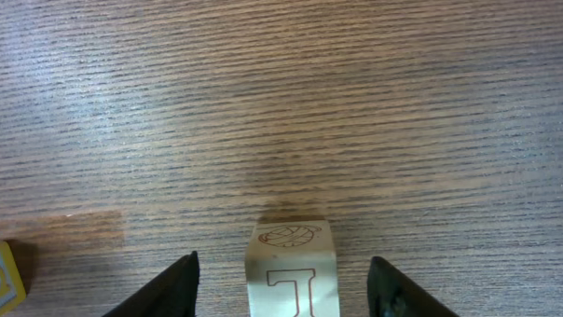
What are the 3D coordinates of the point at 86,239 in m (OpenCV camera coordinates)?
(-0.086, 0.036, 0.133)

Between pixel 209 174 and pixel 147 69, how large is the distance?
48 mm

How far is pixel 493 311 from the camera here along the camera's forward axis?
0.129 m

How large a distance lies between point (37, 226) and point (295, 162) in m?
0.117

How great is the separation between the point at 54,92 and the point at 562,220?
214mm

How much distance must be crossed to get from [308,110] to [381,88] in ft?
0.098

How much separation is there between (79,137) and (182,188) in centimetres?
4.8

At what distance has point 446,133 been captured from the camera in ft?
0.387

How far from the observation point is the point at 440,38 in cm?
11.3

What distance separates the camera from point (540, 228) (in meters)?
0.122

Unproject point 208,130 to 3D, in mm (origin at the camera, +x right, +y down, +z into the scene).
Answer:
(-29, -11, 123)

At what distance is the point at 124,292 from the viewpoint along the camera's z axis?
0.136 meters

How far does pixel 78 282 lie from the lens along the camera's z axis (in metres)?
0.136

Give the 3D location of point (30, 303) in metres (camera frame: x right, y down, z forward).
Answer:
(-0.116, 0.067, 0.139)

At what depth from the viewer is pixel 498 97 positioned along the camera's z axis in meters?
0.115

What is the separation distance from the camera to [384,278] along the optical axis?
79 millimetres

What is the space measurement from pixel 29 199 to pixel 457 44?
187 millimetres

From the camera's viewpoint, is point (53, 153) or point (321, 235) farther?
point (53, 153)

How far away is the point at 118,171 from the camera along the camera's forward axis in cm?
12.7
